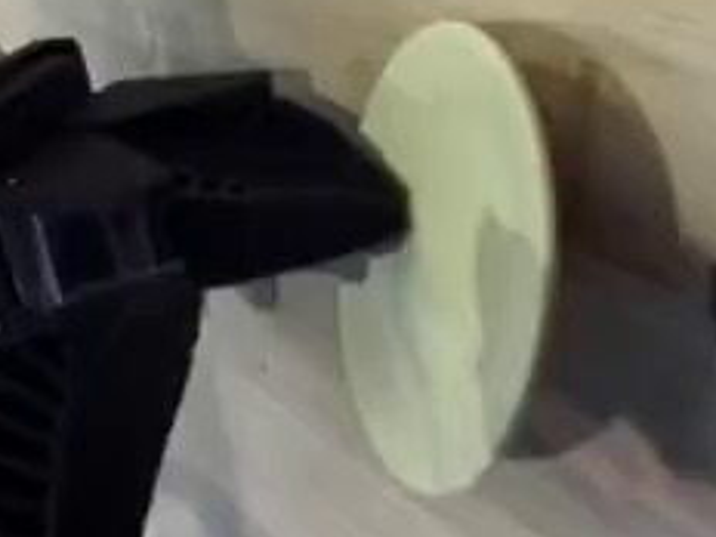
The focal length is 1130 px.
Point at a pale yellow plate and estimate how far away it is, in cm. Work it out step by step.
Pixel: (449, 303)
Edges: (422, 488), (478, 32)
Size in pixels = √((478 - 422)² + (488 - 32)²) = 459 px
True size ≈ 11.3 cm
Depth = focal length × true size / size in pixels = 1130 × 11.3 / 459 = 27.8 cm
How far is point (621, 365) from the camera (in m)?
0.269
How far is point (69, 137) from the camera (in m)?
0.312
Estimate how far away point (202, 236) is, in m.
0.282
